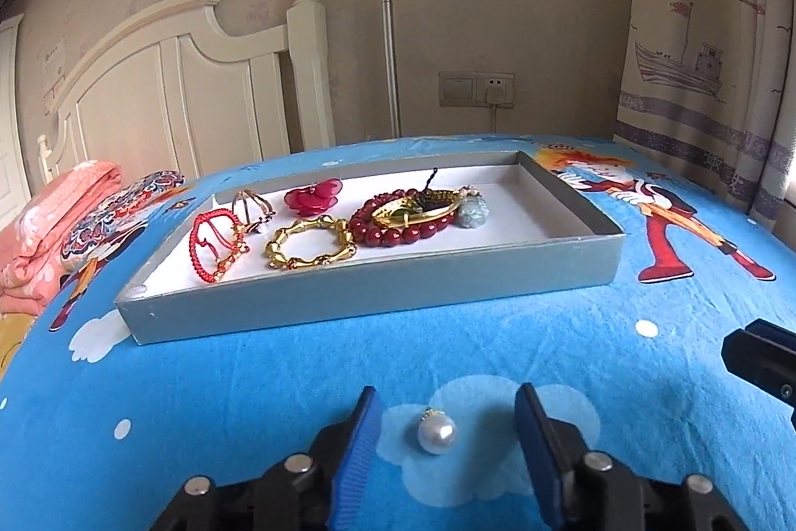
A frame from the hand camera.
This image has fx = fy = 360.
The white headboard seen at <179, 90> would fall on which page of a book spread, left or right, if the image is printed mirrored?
Right
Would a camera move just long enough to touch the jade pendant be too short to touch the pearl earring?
No
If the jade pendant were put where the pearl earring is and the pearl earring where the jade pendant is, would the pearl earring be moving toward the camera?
No
